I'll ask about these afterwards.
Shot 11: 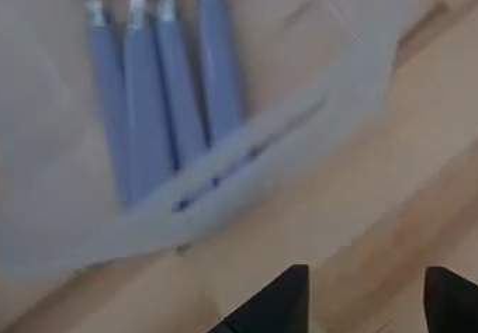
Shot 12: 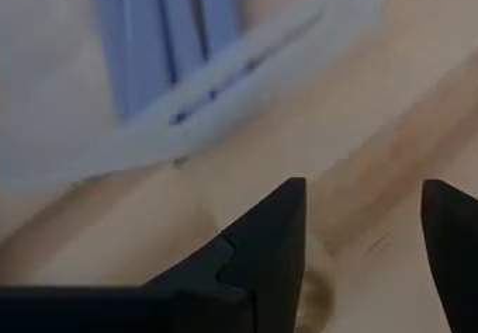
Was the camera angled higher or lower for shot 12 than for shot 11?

lower

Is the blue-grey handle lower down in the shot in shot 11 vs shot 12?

yes

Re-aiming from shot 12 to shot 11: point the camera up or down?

up

